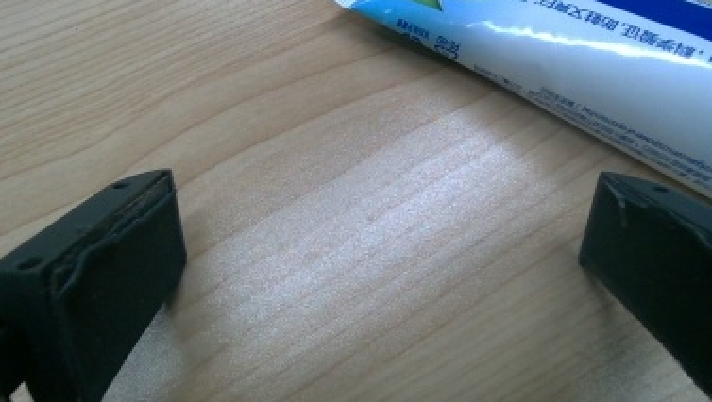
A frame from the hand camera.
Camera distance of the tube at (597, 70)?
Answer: ~93 mm
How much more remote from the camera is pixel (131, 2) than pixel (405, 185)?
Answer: ~21 mm
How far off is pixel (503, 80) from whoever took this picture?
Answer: ~107 mm
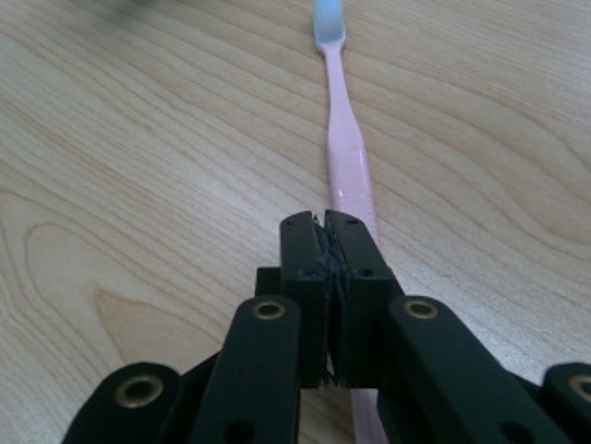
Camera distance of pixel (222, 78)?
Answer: ~167 mm
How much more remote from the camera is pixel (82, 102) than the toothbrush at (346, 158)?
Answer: ~37 mm
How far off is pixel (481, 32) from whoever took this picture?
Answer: ~158 mm
